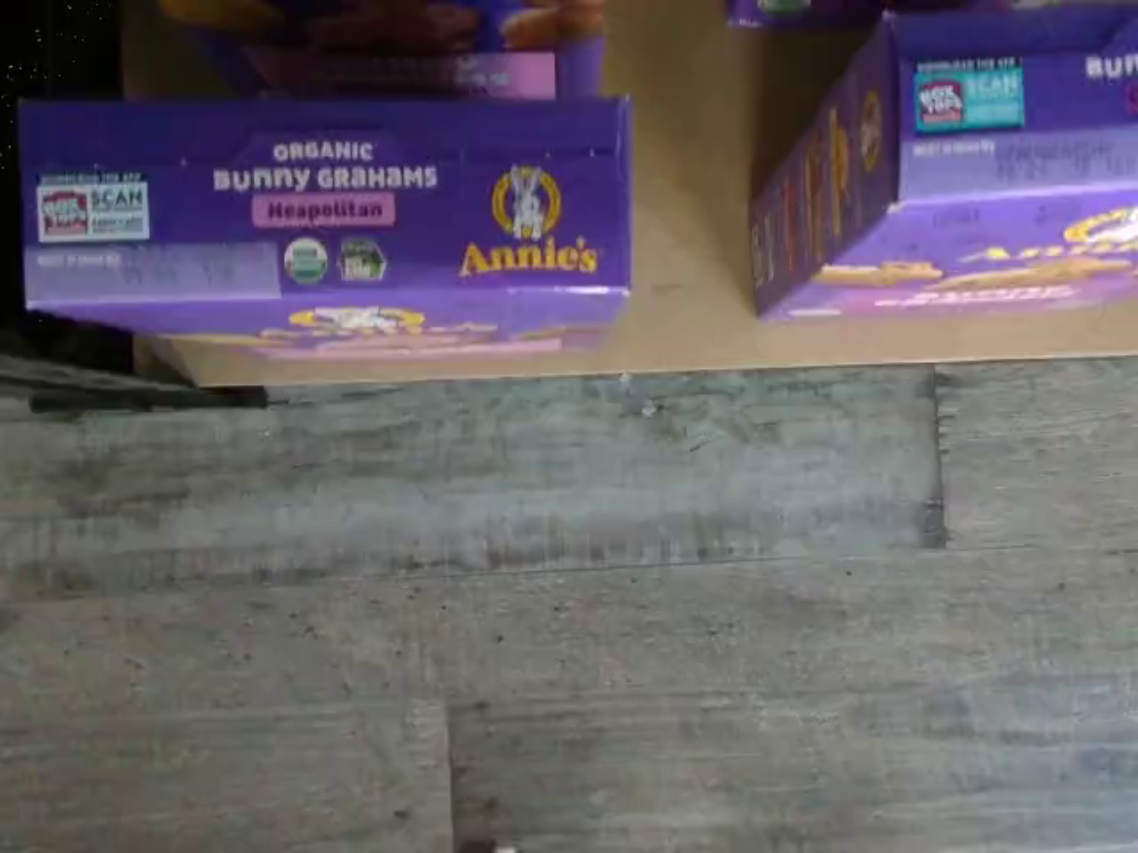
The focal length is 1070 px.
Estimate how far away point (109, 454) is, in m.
0.515
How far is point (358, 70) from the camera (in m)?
0.374
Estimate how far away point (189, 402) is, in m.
0.479
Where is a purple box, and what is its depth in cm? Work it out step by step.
Pixel: (294, 230)
Opposite edges: (24, 228), (628, 228)
Size in the image = 628 - 24 = 604 px
Actual size ≈ 13.5 cm
Depth = focal length * actual size / size in the image = 1070 * 13.5 / 604 = 23.9 cm
